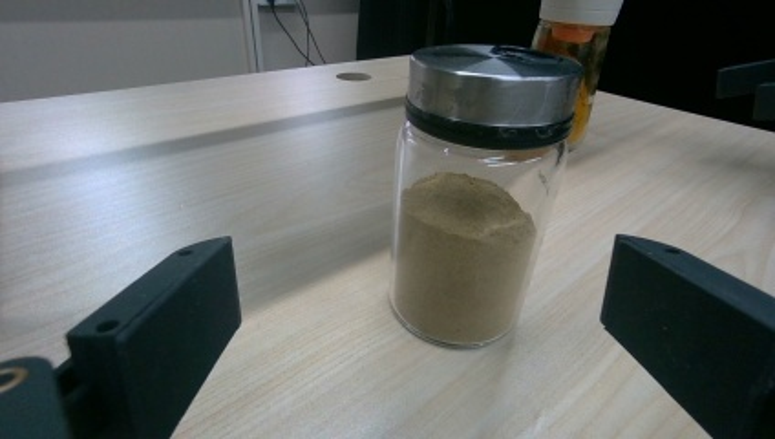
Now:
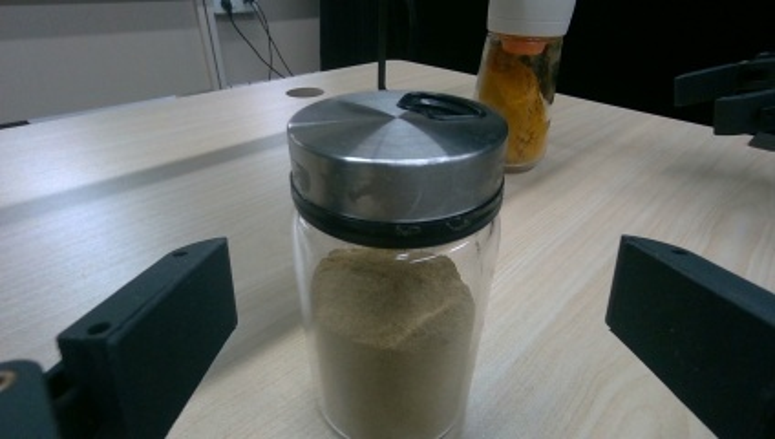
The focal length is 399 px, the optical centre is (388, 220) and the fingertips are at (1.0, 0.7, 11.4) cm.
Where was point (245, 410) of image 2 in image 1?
[333, 310]
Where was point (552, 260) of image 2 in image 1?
[591, 224]
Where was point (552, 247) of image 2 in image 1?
[591, 214]
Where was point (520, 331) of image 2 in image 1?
[562, 273]
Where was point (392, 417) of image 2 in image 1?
[465, 308]
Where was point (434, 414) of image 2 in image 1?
[497, 311]
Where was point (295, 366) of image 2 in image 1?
[370, 284]
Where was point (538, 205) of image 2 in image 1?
[578, 180]
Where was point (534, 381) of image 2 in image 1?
[575, 309]
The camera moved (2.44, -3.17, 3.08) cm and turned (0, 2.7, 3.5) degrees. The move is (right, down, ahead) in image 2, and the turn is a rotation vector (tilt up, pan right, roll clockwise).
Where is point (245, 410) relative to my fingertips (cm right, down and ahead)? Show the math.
In image 1: (333, 310)
Lens distortion: small
Corrected for the turn = (333, 310) rotated by (0, -2.7, -3.5) degrees = (319, 314)
Disparity in y = 314 − 410 = -96 px
Pixels from centre = 314 − 220 = 94 px
Depth = (focal length × move down − pixels from centre × move ahead) ÷ disparity = (399 × (-3.17) − 94 × 3.08) ÷ (-96) = (-1264.83 − 289.52) ÷ (-96) = -1554.35 ÷ (-96) = 16.2 cm
Right of the camera = (x − centre x) × depth ÷ focal length = (245 − 388) × 16.2 ÷ 399 = -5.8 cm
Down from the camera = (y − centre y) × depth ÷ focal length = (410 − 220) × 16.2 ÷ 399 = 7.7 cm
Offset = (right, down, depth) − fingertips = (-5.8, 7.7, 16.2) − (1.0, 0.7, 11.4) = (-6.8, 7.0, 4.8) cm
If I closed now, would that point be between the fingertips? no
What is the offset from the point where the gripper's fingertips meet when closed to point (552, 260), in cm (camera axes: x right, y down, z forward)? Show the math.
In image 1: (591, 224)
Lens distortion: small
Corrected for the turn = (591, 224) rotated by (0, -2.7, -3.5) degrees = (568, 212)
Disparity in y = 212 − 260 = -48 px
Pixels from centre = 212 − 220 = -8 px
Depth = (focal length × move down − pixels from centre × move ahead) ÷ disparity = (399 × (-3.17) − (-8) × 3.08) ÷ (-48) = (-1264.83 − (-24.64)) ÷ (-48) = -1240.19 ÷ (-48) = 25.8 cm
Right of the camera = (x − centre x) × depth ÷ focal length = (552 − 388) × 25.8 ÷ 399 = 10.6 cm
Down from the camera = (y − centre y) × depth ÷ focal length = (260 − 220) × 25.8 ÷ 399 = 2.6 cm
Offset = (right, down, depth) − fingertips = (10.6, 2.6, 25.8) − (1.0, 0.7, 11.4) = (9.6, 1.9, 14.4) cm
If I closed now, would that point be between the fingertips? no
